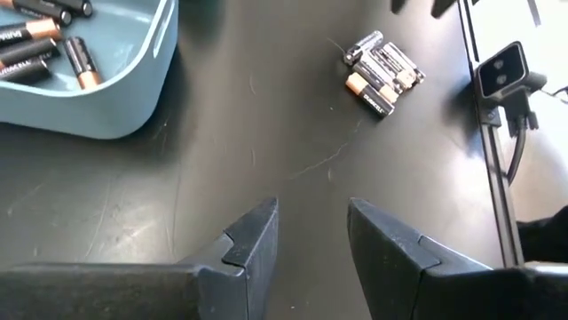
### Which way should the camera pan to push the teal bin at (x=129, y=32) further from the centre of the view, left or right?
right

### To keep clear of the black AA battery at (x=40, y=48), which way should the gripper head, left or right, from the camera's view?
right

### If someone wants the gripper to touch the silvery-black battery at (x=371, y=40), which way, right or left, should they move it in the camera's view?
right

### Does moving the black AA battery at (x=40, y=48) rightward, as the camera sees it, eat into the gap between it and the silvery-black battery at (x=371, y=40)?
yes

